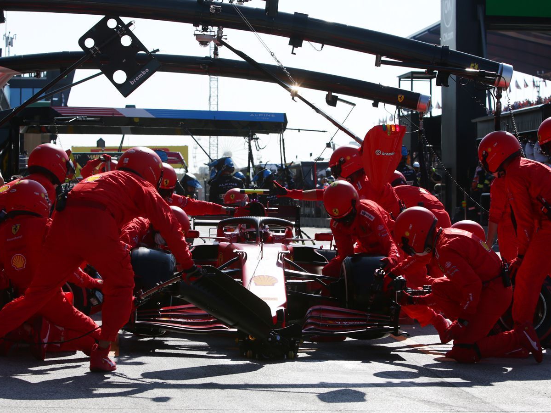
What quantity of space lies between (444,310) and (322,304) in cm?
123

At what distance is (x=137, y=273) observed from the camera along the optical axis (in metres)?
6.52

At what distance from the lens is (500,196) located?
8.13m

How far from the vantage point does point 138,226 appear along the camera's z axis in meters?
7.63

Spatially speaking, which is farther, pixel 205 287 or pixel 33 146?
pixel 33 146

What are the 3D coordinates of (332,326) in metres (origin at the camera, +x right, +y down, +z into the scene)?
(0.48, 1.01, 6.25)

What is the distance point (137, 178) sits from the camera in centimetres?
556

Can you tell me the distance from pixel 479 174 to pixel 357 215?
11374 mm

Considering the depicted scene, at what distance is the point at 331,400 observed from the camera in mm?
4535

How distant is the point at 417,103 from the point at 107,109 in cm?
748

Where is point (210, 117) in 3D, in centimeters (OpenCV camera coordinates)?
(-136, -186, 1534)

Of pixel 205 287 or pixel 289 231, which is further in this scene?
pixel 289 231

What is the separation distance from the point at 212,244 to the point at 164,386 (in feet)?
10.8

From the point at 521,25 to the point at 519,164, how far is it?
16.4m

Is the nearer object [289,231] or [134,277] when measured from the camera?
[134,277]

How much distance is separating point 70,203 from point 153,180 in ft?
2.66

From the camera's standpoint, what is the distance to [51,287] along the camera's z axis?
17.3ft

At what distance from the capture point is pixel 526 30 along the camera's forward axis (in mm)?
21663

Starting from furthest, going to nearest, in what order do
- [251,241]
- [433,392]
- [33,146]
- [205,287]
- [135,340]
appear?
[33,146], [251,241], [135,340], [205,287], [433,392]

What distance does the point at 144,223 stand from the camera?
25.3ft

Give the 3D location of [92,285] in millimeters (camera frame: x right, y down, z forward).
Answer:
(-1571, 680, 6325)

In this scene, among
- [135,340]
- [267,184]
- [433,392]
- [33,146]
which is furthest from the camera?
[33,146]

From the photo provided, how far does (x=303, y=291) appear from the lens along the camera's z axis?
7.80m
